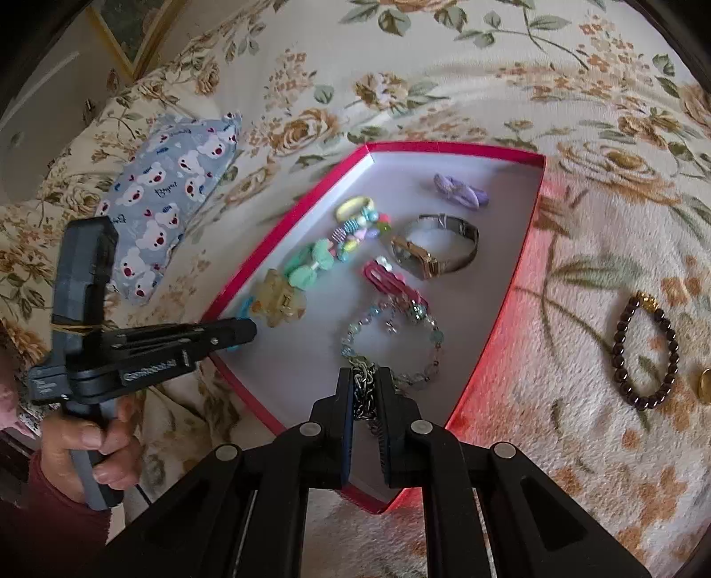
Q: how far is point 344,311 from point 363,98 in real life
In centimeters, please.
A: 43.6 centimeters
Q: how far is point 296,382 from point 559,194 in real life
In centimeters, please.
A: 26.4 centimeters
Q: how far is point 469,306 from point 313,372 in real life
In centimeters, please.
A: 10.8 centimeters
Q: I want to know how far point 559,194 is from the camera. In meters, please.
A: 0.180 meters
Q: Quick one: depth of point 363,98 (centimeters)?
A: 40.2 centimeters
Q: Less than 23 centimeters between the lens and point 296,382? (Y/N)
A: Y
